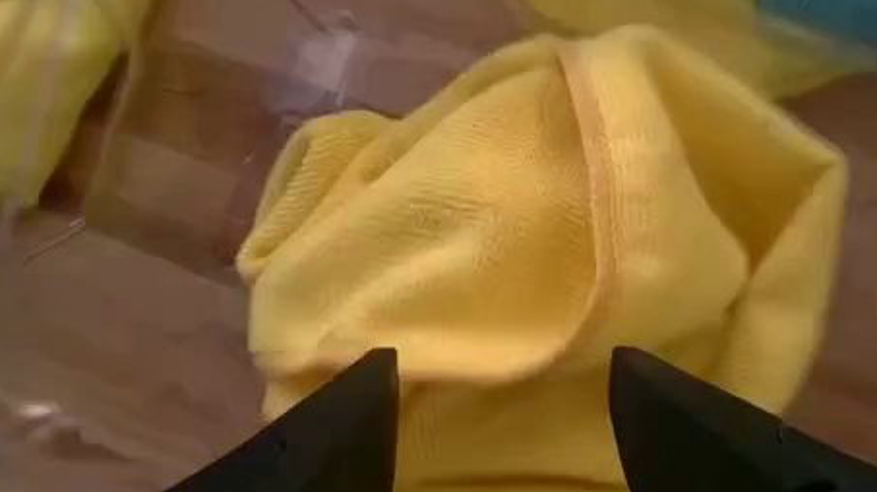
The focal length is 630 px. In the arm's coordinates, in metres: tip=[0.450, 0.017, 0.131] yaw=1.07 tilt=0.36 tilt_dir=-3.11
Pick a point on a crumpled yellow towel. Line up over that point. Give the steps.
Crumpled yellow towel: pixel (539, 248)
Going straight down, the gripper lands at: (528, 338)
Error right in the picture ≈ 0.001 m
Error up in the picture ≈ 0.020 m
Picture right, in the arm's axes = (cos(yaw), sin(yaw)) = (cos(1.07), sin(1.07)) = (0.480, 0.877)
Picture up, in the arm's axes = (-sin(yaw), cos(yaw)) = (-0.877, 0.480)
Move = error right * picture right + error up * picture up = 0.001 * (0.480, 0.877) + 0.020 * (-0.877, 0.480) = (-0.017, 0.010) m
New position = tip + move = (0.450, 0.017) + (-0.017, 0.010) = (0.433, 0.027) m
Distance to move = sqrt((-0.017)^2 + 0.010^2) = 0.01972 m
Lined up before the move (within 0.02 m)? 0.01972 < 0.02, so yes
